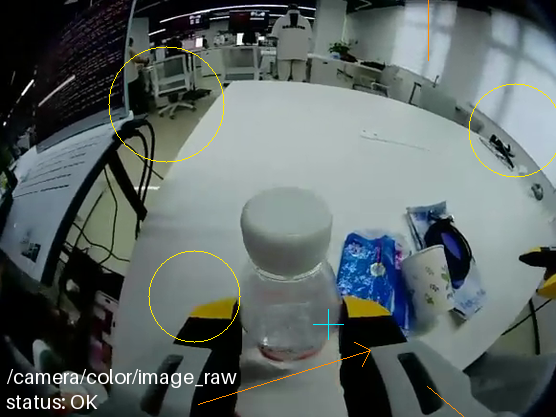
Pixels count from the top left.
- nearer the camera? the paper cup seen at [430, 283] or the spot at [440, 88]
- the paper cup seen at [430, 283]
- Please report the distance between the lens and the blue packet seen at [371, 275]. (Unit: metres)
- 0.222 m
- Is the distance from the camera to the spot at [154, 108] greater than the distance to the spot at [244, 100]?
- yes
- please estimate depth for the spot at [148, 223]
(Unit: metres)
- 0.277 m
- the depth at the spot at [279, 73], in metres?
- 2.342 m
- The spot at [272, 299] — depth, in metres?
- 0.078 m
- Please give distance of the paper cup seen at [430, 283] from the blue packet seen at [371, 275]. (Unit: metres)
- 0.076 m
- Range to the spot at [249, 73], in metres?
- 2.101 m
